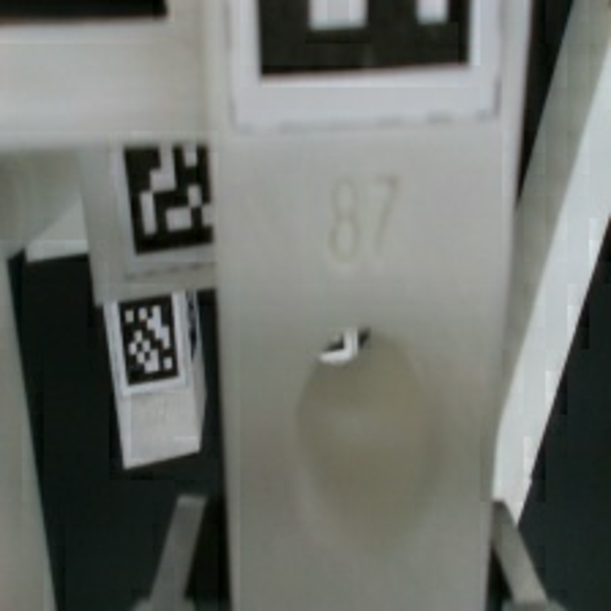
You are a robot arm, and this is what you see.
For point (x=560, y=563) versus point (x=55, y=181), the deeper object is point (x=560, y=563).
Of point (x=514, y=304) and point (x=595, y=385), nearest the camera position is point (x=514, y=304).
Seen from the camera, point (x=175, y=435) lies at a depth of 7 inches.
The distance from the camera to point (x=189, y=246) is 4 inches.
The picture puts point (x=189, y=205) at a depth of 4 inches.
